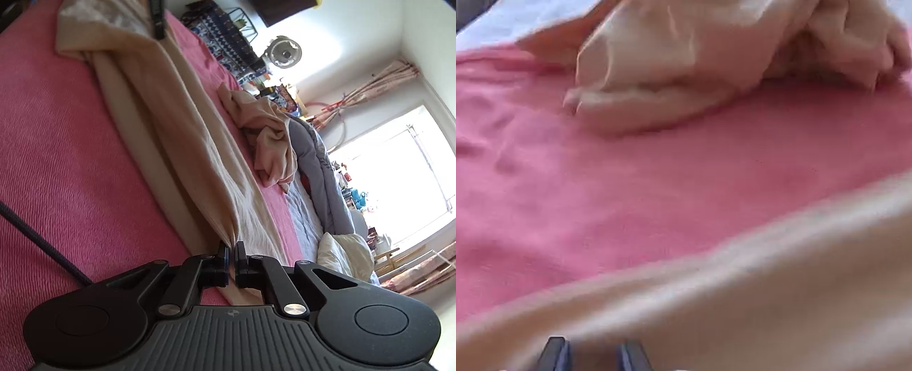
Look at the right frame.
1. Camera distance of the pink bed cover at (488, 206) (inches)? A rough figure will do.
Approx. 11 inches
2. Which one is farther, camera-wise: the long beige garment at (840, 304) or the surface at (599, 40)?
The surface at (599, 40)
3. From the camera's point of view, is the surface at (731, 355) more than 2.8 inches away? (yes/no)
Yes
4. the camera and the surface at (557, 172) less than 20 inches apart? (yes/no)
Yes
